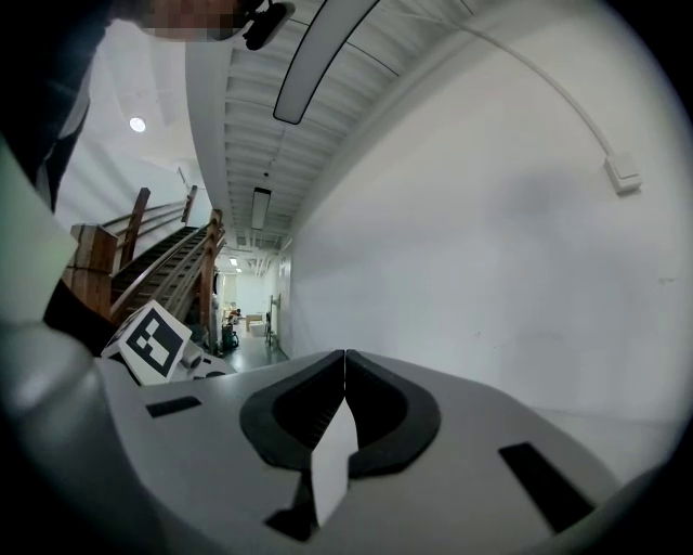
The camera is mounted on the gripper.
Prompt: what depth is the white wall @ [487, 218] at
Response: 36 cm.

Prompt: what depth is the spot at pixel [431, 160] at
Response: 50 cm.

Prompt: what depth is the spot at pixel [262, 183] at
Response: 176 cm.

